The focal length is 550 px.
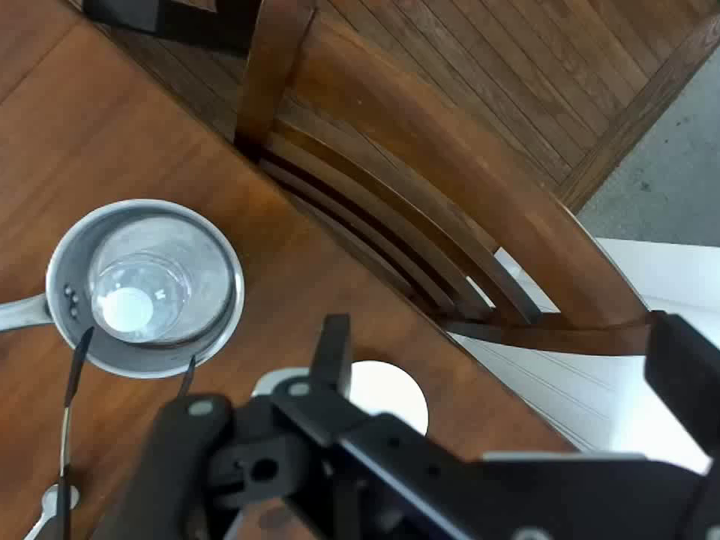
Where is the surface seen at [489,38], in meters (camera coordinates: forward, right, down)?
(1.478, 0.352, -0.629)

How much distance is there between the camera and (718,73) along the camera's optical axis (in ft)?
5.338

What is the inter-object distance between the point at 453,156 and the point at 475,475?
0.396m

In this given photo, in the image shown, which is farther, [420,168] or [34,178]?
[34,178]

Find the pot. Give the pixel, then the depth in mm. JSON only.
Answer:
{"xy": [67, 251], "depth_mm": 480}

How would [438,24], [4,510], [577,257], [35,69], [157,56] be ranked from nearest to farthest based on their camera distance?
1. [577,257]
2. [35,69]
3. [4,510]
4. [157,56]
5. [438,24]

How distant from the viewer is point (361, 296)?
2.012ft

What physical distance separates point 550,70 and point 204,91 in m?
0.936

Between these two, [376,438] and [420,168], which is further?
[420,168]

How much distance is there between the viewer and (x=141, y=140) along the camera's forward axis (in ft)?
1.807

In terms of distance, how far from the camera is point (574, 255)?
1.539ft

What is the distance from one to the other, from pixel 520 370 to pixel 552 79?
93.2cm

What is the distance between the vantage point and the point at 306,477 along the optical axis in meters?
0.117

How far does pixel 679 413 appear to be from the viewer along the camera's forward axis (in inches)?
5.43

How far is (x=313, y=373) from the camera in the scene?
12.7 centimetres

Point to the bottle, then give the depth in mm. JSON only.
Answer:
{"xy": [142, 296], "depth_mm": 378}

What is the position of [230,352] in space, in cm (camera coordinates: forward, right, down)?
(59.4, -13.6, 8.7)

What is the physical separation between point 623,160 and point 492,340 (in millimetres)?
1169

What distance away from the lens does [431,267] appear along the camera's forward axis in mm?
686
